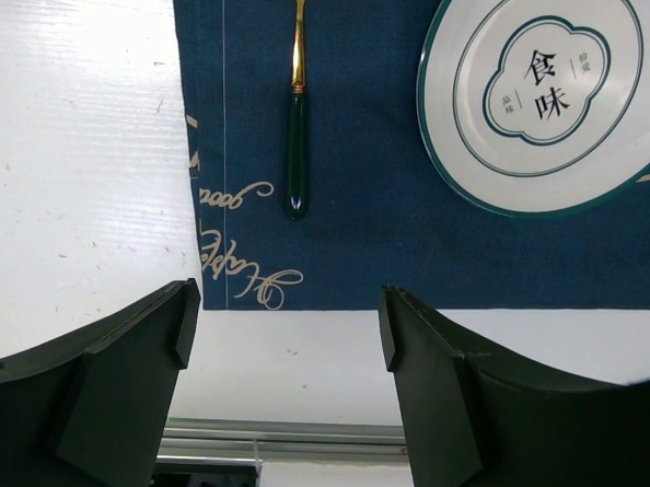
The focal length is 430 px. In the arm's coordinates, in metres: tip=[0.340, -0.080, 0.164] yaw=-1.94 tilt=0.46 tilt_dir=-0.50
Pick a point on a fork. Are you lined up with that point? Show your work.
Fork: at (299, 100)
Going straight down, the gripper lands at: (281, 178)
Offset right in the picture ≈ 0.012 m
Offset up in the picture ≈ 0.051 m
Picture right, in the arm's axes = (cos(yaw), sin(yaw)) = (cos(-1.94), sin(-1.94)) = (-0.361, -0.933)
Picture up, in the arm's axes = (-sin(yaw), cos(yaw)) = (0.933, -0.361)
Move = offset right × picture right + offset up × picture up = 0.012 × (-0.361, -0.933) + 0.051 × (0.933, -0.361) = (0.043, -0.030) m
Goal = tip + move = (0.340, -0.080) + (0.043, -0.030) = (0.383, -0.110) m
Length of the move = √(0.043² + (-0.030)²) = 0.052 m
Lined up (within 0.02 m)? 0.052 ≥ 0.02, so no
